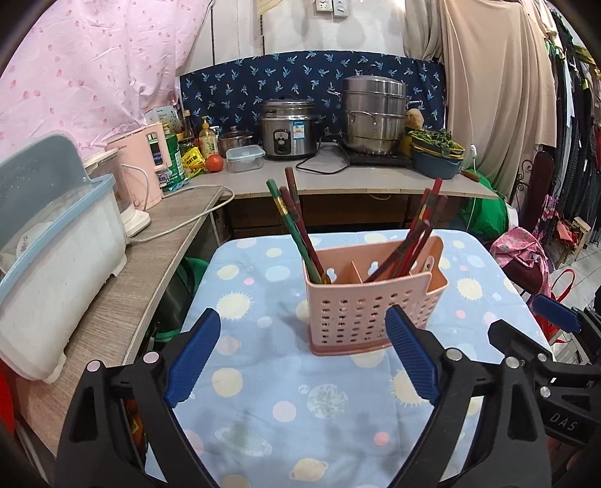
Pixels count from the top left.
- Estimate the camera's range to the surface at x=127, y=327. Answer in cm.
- The depth of the surface at x=127, y=327 is 25.9 centimetres.
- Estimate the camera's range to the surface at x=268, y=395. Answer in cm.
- The depth of the surface at x=268, y=395 is 25.2 centimetres.
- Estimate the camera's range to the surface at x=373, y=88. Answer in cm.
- The depth of the surface at x=373, y=88 is 68.0 centimetres.
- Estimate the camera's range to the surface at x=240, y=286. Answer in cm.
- The depth of the surface at x=240, y=286 is 42.1 centimetres.
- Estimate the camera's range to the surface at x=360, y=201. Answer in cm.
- The depth of the surface at x=360, y=201 is 80.5 centimetres.
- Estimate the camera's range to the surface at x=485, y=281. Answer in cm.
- The depth of the surface at x=485, y=281 is 37.1 centimetres.
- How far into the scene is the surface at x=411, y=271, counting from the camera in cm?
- By my estimate, the surface at x=411, y=271 is 30.4 centimetres from the camera.
